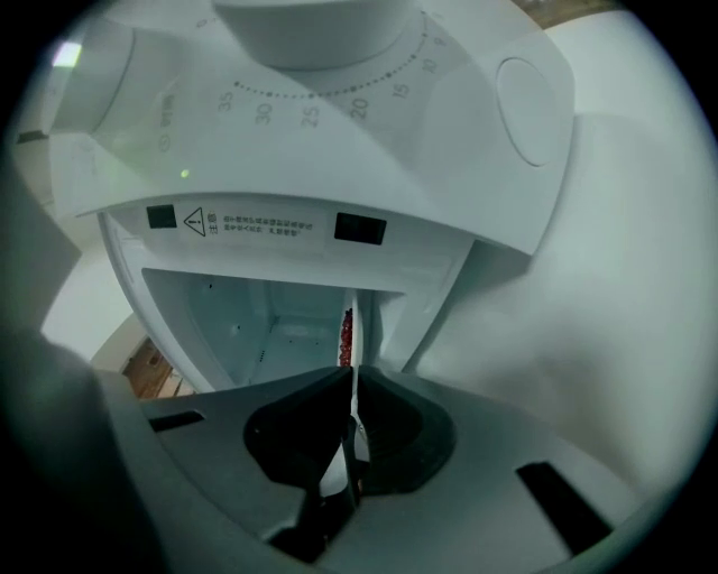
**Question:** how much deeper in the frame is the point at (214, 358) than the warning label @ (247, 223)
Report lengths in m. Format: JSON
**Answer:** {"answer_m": 0.101}

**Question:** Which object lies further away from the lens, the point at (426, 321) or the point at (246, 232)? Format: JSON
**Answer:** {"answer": "point at (426, 321)"}

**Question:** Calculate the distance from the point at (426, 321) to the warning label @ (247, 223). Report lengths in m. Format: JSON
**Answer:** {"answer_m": 0.120}

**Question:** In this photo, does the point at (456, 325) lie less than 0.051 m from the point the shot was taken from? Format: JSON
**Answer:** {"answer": false}

